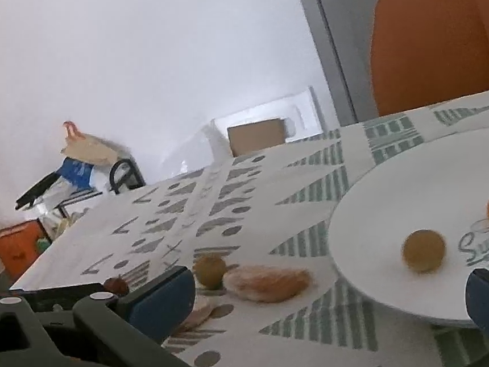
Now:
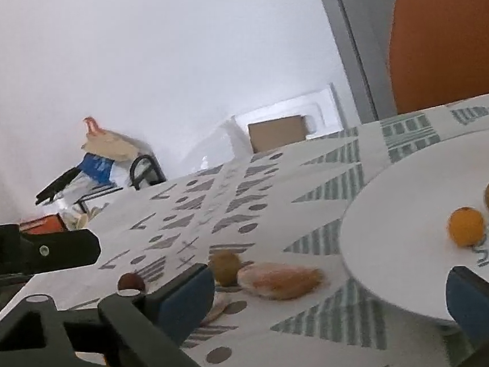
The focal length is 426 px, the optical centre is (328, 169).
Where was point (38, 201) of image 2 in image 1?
[18, 206]
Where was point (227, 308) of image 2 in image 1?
[214, 312]
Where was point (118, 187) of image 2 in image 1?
[98, 191]
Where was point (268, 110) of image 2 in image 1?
[247, 113]
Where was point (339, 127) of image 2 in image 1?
[318, 130]
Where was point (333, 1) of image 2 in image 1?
[313, 5]
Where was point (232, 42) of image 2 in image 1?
[211, 45]
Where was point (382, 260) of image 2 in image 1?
[371, 261]
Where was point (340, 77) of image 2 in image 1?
[319, 80]
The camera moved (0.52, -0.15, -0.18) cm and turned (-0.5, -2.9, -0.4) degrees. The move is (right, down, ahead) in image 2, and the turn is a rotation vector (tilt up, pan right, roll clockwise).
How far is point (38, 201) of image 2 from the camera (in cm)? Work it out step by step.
In image 1: (18, 206)
Lens distortion: too large to triangulate
Estimated depth ≈ 176.4 cm
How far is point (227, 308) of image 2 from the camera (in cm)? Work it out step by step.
In image 1: (214, 312)
Lens distortion: too large to triangulate
Estimated depth ≈ 29.0 cm
